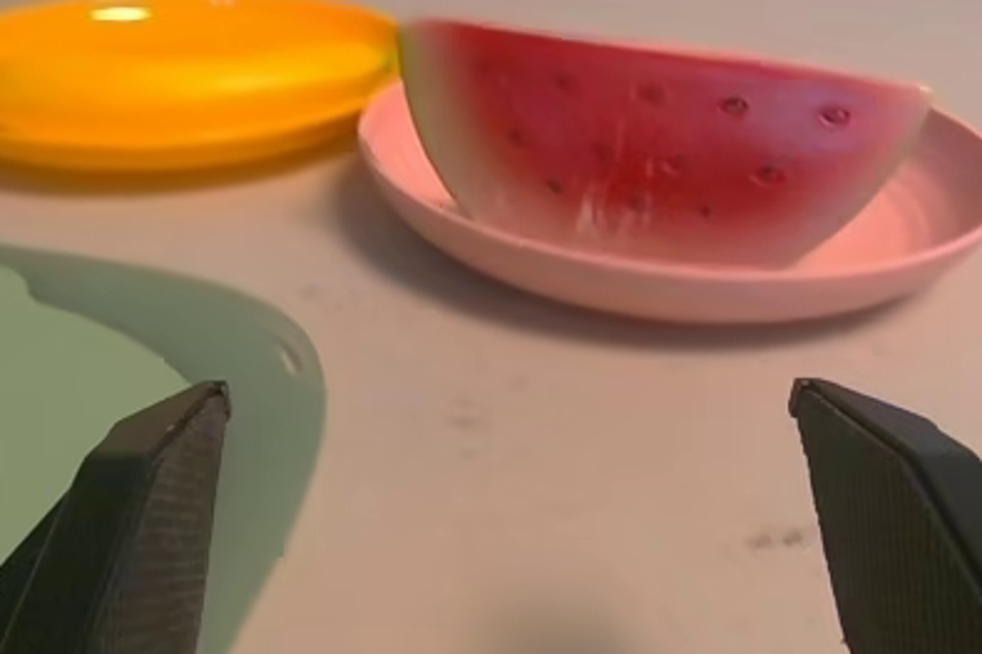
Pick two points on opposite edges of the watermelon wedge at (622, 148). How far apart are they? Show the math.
Physical size ~ 12.2 cm
Edges: (415, 122), (883, 181)
Size in the image = sqrt((883 - 415)**2 + (181 - 122)**2) = 472 px
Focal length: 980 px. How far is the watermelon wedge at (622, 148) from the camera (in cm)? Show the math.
Distance = focal length * physical size / size in the image = 980 * 12.2 / 472 = 25.3 cm
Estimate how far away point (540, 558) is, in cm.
18.5
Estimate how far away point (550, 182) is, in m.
0.25
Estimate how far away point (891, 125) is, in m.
0.24
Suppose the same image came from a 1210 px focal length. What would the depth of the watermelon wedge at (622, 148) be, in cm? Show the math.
Distance = focal length * physical size / size in the image = 1210 * 12.2 / 472 = 31.3 cm
